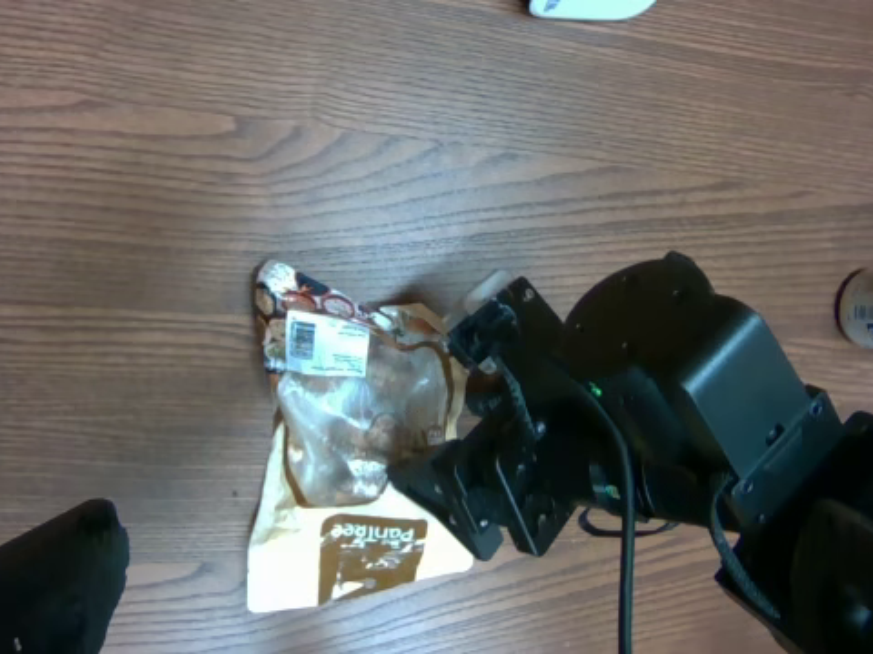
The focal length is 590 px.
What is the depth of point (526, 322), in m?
0.295
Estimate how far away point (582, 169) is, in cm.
42.3
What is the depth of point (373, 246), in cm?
39.1
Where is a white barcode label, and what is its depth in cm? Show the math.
Position in the image: (328, 342)
Edges: (287, 341), (368, 351)
Apparent size = √((368 − 287)² + (351 − 341)²) = 82 px
Physical size ≈ 5.0 cm
Depth = focal length × physical size ÷ apparent size = 590 × 5.0 ÷ 82 = 36.0 cm
